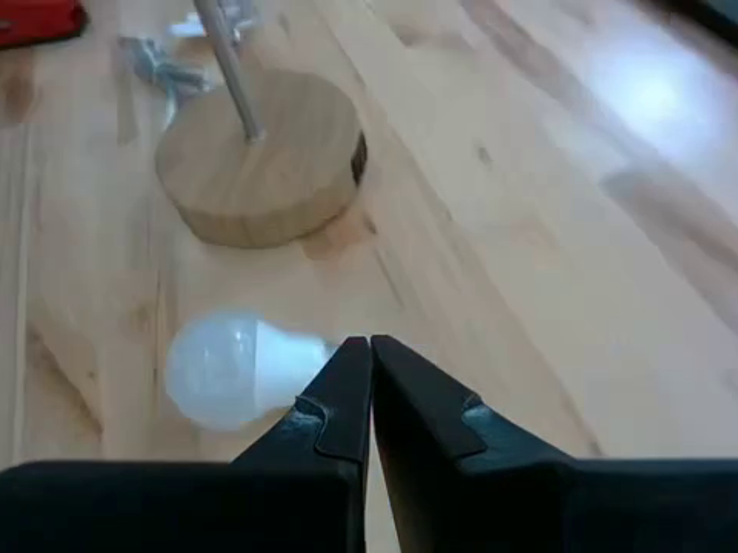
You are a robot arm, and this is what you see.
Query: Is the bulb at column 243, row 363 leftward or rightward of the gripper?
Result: Left.
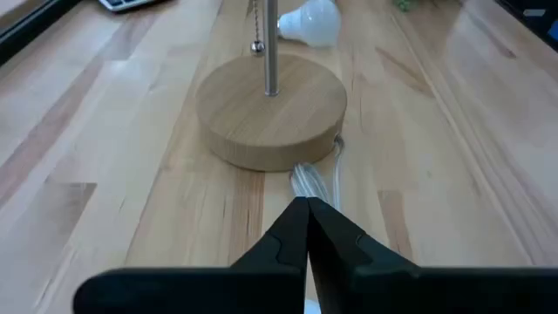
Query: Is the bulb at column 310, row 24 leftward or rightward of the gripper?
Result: Right.
